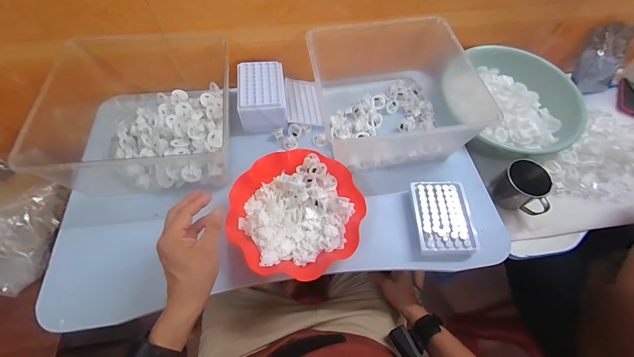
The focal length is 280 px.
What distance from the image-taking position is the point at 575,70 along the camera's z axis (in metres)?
0.740

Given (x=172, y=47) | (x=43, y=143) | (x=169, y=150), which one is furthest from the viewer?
(x=43, y=143)

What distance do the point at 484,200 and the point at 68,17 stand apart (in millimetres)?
844

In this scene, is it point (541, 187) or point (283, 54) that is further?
point (283, 54)

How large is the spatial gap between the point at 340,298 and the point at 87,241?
0.482 m

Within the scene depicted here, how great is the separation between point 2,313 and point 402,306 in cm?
80.9

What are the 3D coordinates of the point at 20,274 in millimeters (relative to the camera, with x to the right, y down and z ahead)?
(-639, 208, 605)

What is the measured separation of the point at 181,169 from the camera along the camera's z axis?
50.1 centimetres

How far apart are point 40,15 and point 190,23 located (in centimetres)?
24.7

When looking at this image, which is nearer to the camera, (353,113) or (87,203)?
(87,203)

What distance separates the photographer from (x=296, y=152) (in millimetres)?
528

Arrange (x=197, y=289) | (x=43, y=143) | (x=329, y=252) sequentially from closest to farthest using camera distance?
(x=197, y=289) < (x=329, y=252) < (x=43, y=143)

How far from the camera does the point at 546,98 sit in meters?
0.657

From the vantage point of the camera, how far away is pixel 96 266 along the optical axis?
0.475 metres

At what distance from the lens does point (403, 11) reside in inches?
22.77

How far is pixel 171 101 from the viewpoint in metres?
0.605

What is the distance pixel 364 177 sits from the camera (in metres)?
0.567

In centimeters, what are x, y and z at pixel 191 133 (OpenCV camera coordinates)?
(-22.6, -8.1, 50.6)

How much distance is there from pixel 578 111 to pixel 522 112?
11.9 cm

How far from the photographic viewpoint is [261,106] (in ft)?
1.837

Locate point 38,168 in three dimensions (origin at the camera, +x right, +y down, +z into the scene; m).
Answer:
(-0.386, -0.014, 0.388)

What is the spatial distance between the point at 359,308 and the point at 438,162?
0.349 m
